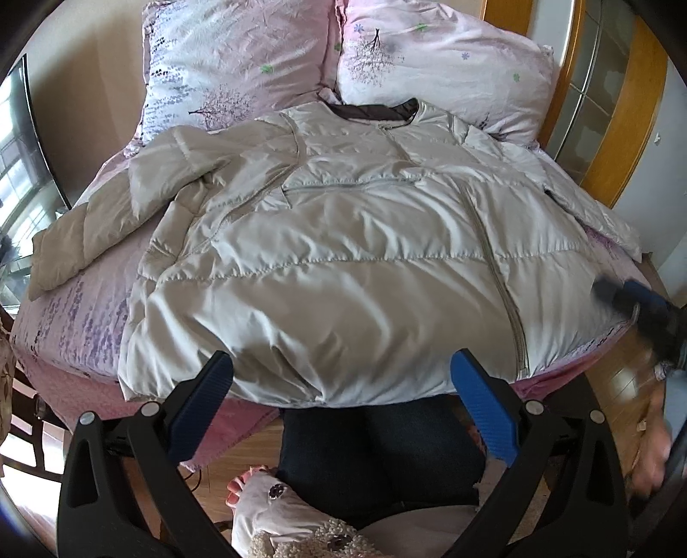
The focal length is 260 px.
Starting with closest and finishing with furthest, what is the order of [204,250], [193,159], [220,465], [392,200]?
1. [204,250]
2. [392,200]
3. [193,159]
4. [220,465]

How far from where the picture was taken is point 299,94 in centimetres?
44.0

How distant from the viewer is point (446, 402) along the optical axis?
0.343 meters

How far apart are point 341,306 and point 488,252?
13.8 cm

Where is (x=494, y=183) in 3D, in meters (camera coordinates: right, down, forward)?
(0.173, -0.110, 0.247)

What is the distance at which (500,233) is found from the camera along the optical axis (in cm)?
20.4

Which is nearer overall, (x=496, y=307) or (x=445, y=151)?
(x=496, y=307)

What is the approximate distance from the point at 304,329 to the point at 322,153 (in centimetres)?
26.1

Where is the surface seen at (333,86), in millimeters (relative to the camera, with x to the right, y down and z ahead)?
(-18, -434, 474)

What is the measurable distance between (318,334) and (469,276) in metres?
0.115

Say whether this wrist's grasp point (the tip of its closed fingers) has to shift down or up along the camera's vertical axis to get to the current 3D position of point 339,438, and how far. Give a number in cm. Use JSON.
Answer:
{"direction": "down", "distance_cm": 19.9}

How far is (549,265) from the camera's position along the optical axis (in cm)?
18.4

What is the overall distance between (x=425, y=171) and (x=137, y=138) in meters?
0.642

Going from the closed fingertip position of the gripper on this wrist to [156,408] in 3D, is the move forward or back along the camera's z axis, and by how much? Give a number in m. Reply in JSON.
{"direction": "back", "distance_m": 0.068}

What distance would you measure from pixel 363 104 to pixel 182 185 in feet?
1.349

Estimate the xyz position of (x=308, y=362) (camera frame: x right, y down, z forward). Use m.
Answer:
(-0.015, 0.037, 0.116)

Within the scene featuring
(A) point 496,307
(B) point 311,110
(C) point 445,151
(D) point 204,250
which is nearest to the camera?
(A) point 496,307

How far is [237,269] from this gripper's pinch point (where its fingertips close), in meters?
0.090

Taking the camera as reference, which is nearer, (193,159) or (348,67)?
(193,159)

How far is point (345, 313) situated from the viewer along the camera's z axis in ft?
0.440

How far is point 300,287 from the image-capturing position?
0.151m

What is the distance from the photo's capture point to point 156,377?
0.111 meters

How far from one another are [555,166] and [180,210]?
34.11 inches

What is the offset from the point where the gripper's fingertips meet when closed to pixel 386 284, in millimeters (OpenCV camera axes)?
(26, -33, 23)

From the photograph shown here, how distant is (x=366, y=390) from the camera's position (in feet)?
0.392

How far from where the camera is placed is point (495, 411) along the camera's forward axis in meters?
0.069

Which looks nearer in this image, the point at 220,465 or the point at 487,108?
the point at 487,108
